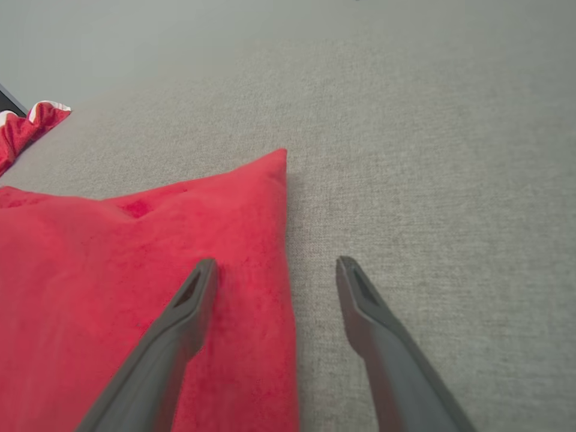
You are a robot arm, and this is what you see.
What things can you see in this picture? A large red cloth, a smaller red and white item at the left edge, a grey fabric surface and two dark gripper fingers.
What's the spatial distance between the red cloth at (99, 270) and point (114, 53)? 30.6 in.
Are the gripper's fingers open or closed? The fingers are open, with a gap between their tips.
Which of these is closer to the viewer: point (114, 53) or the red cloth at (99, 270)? The red cloth at (99, 270).
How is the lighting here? Soft and even, somewhat dim
